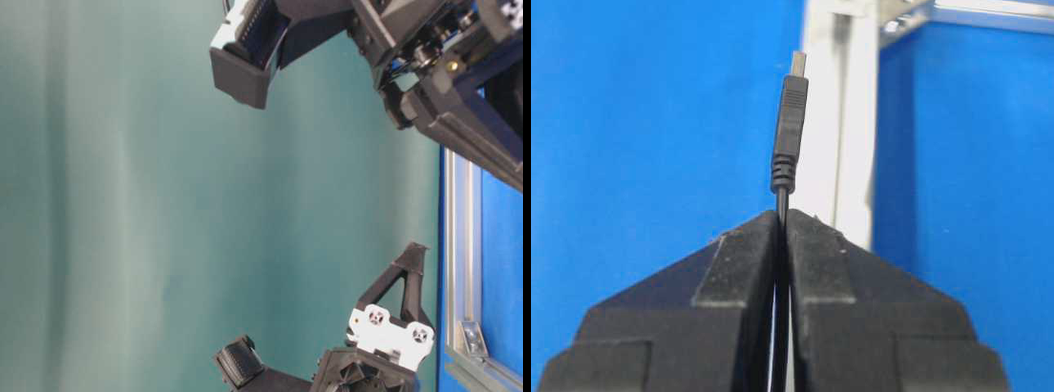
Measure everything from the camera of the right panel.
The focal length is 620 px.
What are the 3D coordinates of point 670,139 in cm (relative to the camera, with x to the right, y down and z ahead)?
(-5.0, -2.3, 25.2)

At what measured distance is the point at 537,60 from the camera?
0.874 feet

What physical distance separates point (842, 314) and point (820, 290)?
1.1 centimetres

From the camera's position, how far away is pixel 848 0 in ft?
0.826

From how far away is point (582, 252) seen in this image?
0.226 meters

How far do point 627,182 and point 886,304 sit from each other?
0.169m

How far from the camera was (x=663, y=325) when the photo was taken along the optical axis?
0.087 m

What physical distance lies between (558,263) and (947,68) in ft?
0.604

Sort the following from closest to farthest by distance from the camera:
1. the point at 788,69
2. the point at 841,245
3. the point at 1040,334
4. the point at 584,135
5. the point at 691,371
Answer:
the point at 691,371 < the point at 841,245 < the point at 1040,334 < the point at 584,135 < the point at 788,69

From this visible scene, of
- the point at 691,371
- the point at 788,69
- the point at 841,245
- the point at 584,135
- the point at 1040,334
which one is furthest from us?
the point at 788,69

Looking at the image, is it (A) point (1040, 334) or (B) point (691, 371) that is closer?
(B) point (691, 371)

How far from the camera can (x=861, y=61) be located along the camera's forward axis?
24.5 centimetres

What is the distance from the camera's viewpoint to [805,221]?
142 mm

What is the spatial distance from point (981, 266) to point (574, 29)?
20.1 cm

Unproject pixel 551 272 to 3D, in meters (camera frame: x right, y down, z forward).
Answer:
(-0.087, 0.028, 0.221)

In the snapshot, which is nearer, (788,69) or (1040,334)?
(1040,334)

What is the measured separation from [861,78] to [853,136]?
2.6 cm

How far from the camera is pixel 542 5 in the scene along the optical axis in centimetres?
28.2

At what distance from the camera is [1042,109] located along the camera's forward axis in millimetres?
273

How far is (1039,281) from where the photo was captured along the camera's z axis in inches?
9.21

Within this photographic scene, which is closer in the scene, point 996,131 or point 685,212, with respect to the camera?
point 685,212

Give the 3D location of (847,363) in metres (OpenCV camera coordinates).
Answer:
(0.007, 0.022, 0.079)

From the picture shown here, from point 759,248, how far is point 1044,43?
226mm
